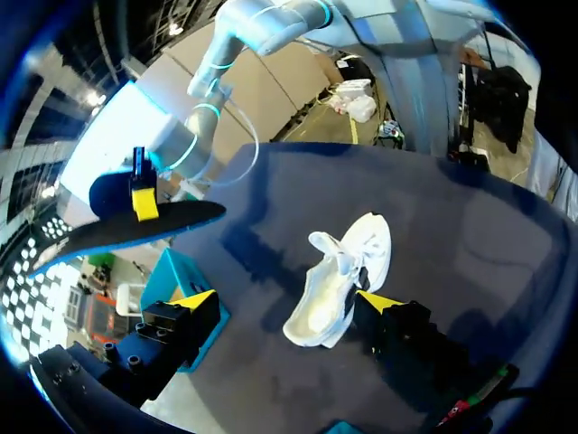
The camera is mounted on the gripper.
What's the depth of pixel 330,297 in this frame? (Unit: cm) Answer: approx. 32.6 centimeters
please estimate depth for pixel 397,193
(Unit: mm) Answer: approx. 400 millimeters
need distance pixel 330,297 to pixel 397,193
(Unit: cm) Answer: approx. 28.7 centimeters
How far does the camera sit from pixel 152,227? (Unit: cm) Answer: approx. 13.0 centimeters
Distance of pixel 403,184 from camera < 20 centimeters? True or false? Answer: false
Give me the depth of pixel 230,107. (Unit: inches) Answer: approx. 73.4 inches
